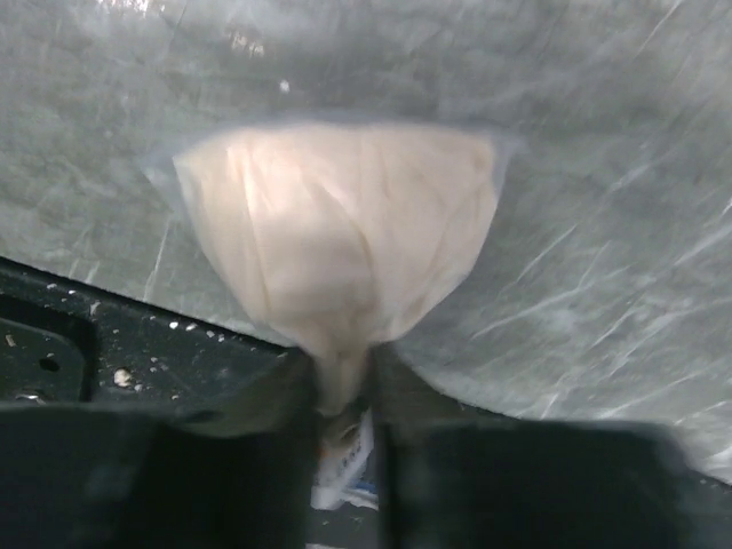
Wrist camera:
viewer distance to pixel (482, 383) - 16.6 centimetres
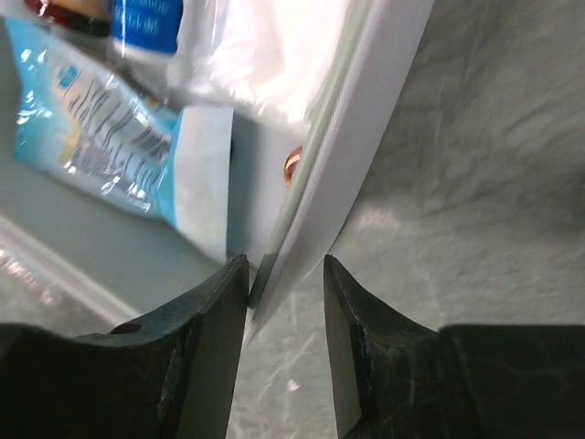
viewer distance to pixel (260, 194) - 20.6 centimetres
